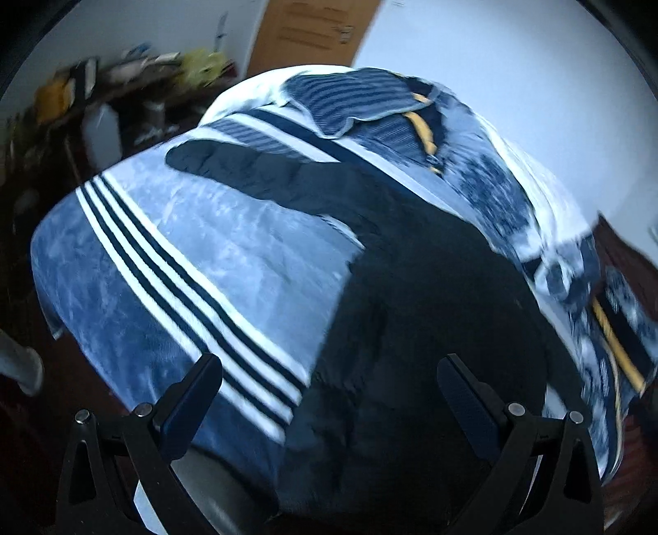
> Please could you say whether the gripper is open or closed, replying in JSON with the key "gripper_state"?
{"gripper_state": "open"}
> The blue striped blanket at pixel column 198, row 264 is further than the surface at column 358, row 418 by how much?
roughly 60 mm
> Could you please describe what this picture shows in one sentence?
A gripper's two dark jaws reach towards a bed with a blue and white striped blanket, where a black puffer jacket is spread out and patterned bedding is bunched up at the far side.
> Report the depth value at the black puffer jacket at pixel column 415, row 313.
roughly 350 mm
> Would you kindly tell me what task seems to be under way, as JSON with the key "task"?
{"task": "probably handling or folding a garment laid on a bed"}
> Report the depth difference of the surface at column 356, row 105 with respect to the surface at column 425, row 307.
roughly 297 mm
> The surface at column 269, row 466 or the surface at column 220, row 299, farther from camera?
the surface at column 220, row 299
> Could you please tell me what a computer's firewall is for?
Blocking unwanted network traffic
